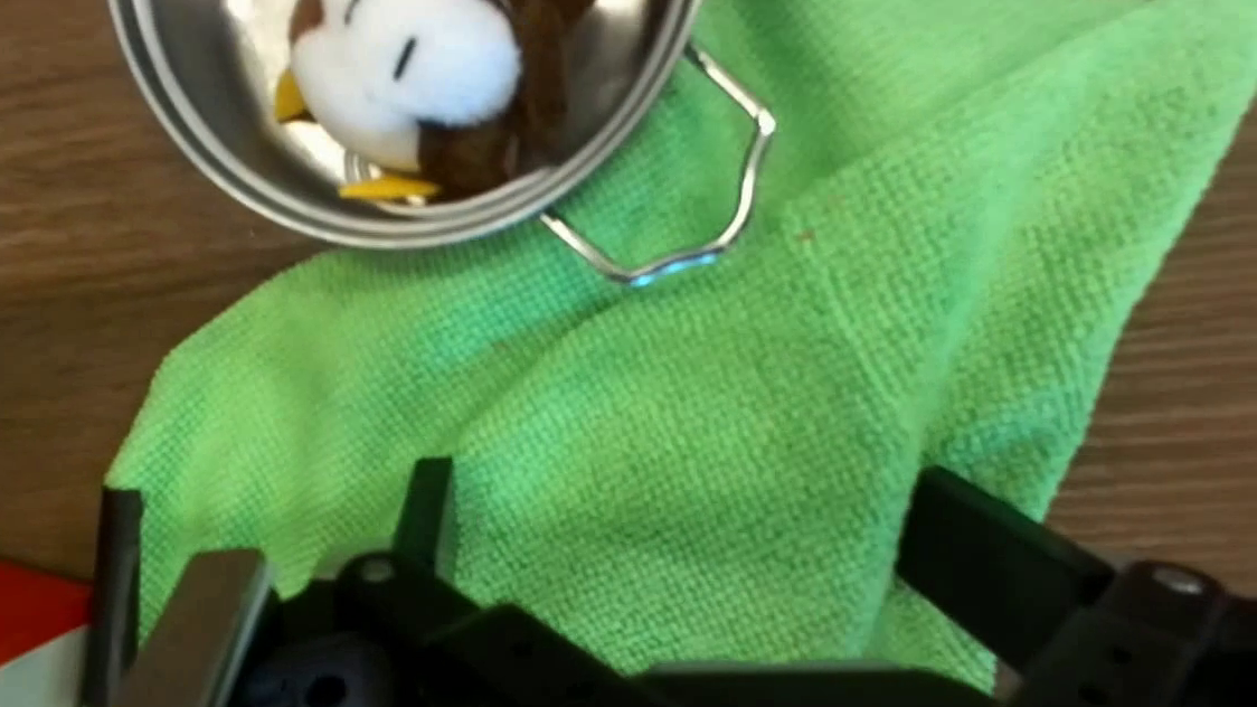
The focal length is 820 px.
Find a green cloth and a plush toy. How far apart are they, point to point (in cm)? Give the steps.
Green cloth: pixel (692, 423), depth ~ 15.3 cm
Plush toy: pixel (424, 74), depth ~ 14.9 cm
Difference across the image ~ 8.1 cm
Depth difference = 15.3 - 14.9 = 0.4 cm
Straight-line distance = sqrt(difference across the image**2 + depth difference**2) = sqrt(8.1**2 + 0.4**2) = 8.1 cm
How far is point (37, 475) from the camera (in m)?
0.201
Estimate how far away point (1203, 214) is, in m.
0.158
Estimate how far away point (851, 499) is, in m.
0.146
